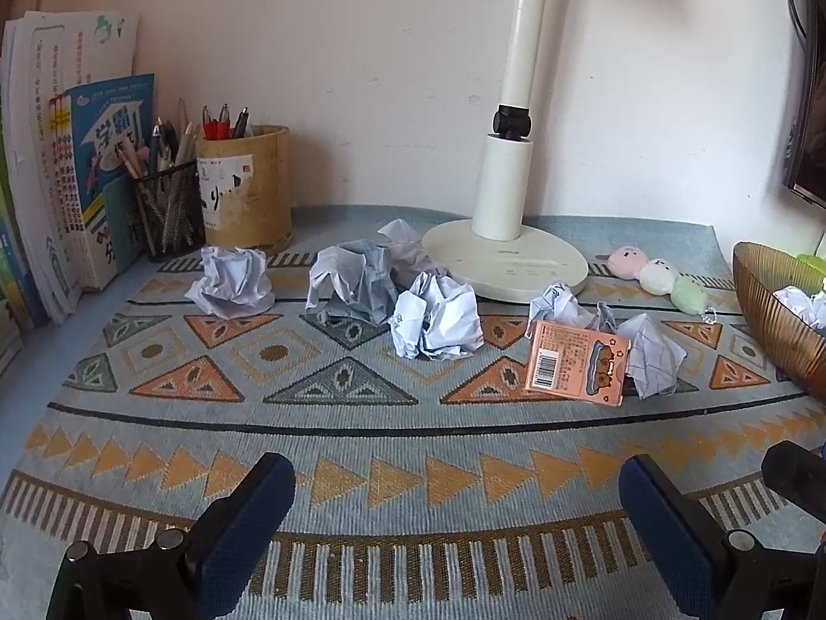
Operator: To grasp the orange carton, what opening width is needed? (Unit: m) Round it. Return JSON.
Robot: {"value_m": 0.04}
